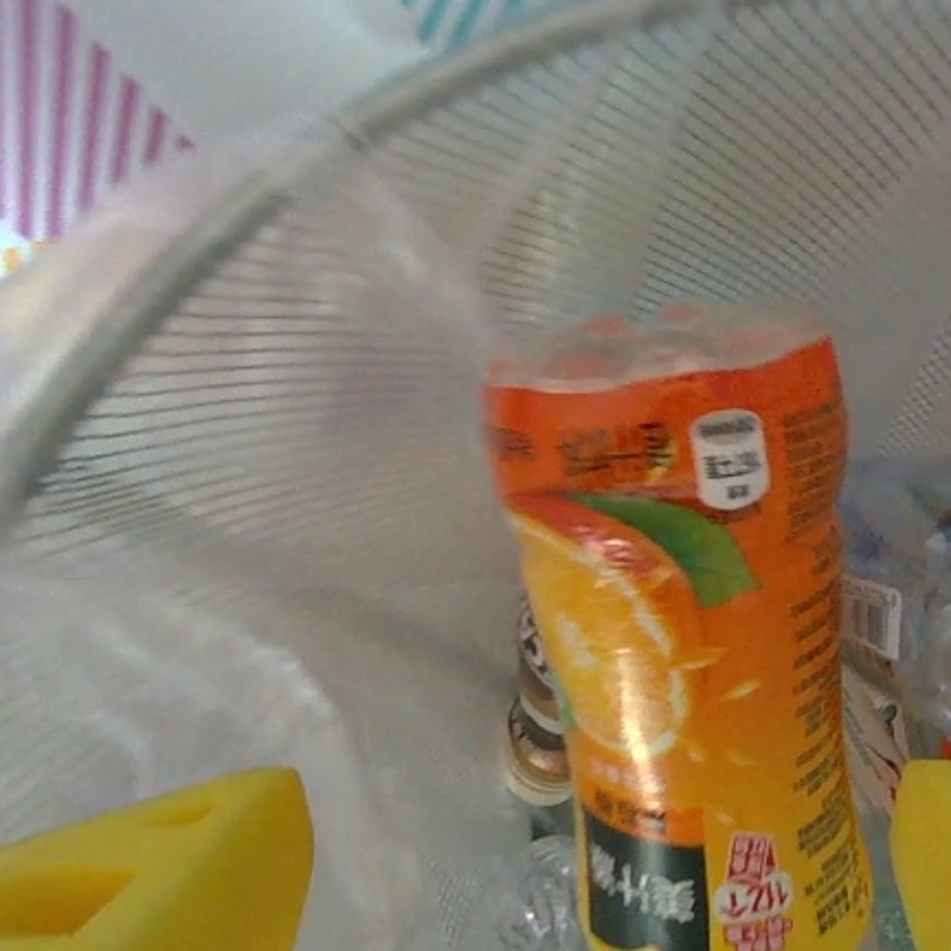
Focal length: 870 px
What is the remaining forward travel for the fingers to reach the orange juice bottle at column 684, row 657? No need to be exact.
5 cm

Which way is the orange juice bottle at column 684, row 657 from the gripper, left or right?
Right

